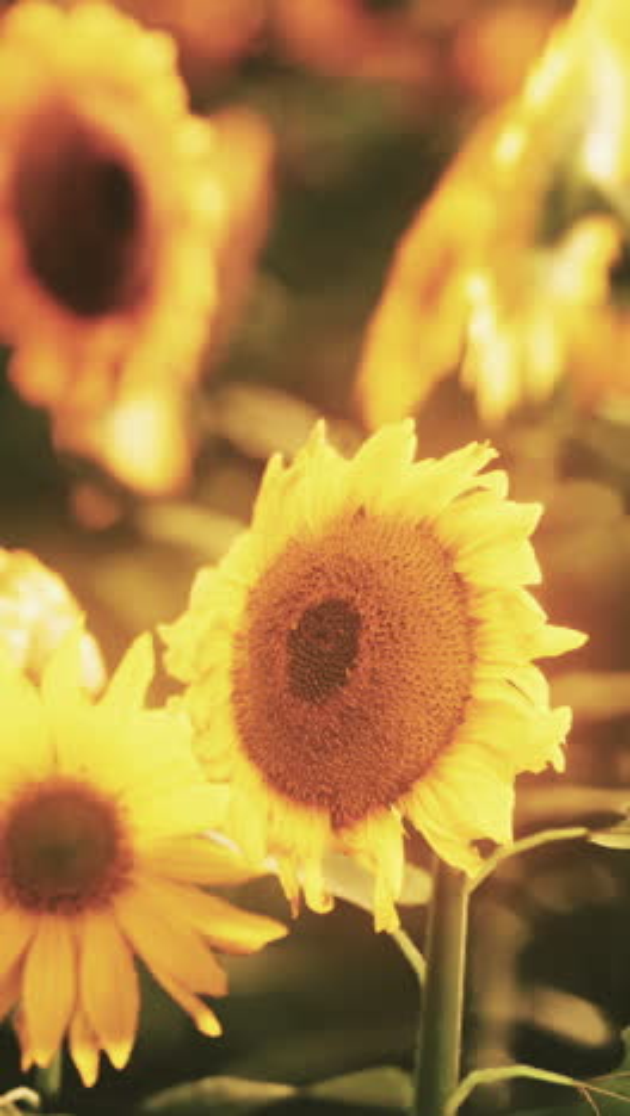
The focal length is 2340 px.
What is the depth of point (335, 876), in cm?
78.7
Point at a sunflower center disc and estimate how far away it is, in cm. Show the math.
Position in the image: (354, 666)
Edge pixels: (318, 809), (390, 518)
Apparent span = √((390 − 318)² + (809 − 518)²) = 300 px
Actual span ≈ 9.4 cm
Depth = focal length × actual span / apparent span = 2340 × 9.4 / 300 = 73.3 cm
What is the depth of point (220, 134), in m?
0.865
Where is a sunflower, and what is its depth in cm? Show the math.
Position in the image: (371, 661)
Edge pixels: (323, 904), (404, 423)
Apparent span = √((404 − 323)² + (904 − 423)²) = 488 px
Actual span ≈ 15.4 cm
Depth = focal length × actual span / apparent span = 2340 × 15.4 / 488 = 73.8 cm
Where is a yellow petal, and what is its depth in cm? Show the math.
Position in the image: (108, 986)
Edge pixels: (94, 912), (120, 1067)
Apparent span = √((120 − 94)² + (1067 − 912)²) = 157 px
Actual span ≈ 5.3 cm
Depth = focal length × actual span / apparent span = 2340 × 5.3 / 157 = 79.0 cm
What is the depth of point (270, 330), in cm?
86.8
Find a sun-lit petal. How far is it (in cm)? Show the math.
Position in the image: (48, 988)
Edge pixels: (41, 1064), (53, 916)
Apparent span = √((53 − 41)² + (1064 − 916)²) = 148 px
Actual span ≈ 4.9 cm
Depth = focal length × actual span / apparent span = 2340 × 4.9 / 148 = 77.5 cm
